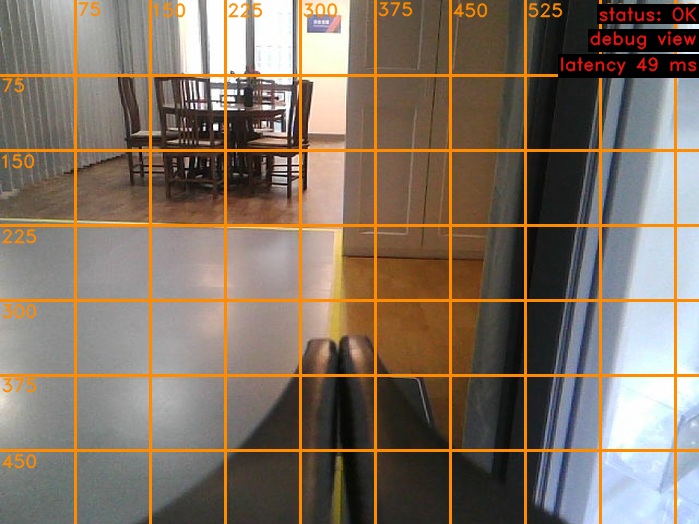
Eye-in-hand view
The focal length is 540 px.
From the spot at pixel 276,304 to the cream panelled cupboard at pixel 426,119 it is 1.31 meters.
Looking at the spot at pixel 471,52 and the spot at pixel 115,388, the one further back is the spot at pixel 471,52.
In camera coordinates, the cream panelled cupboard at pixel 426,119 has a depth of 2.96 meters.
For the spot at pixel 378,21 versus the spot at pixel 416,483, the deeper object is the spot at pixel 378,21.
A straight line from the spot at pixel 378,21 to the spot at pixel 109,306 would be 1.95 meters long.
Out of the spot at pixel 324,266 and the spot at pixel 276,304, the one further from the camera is the spot at pixel 324,266.
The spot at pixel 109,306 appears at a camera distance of 2.53 meters.
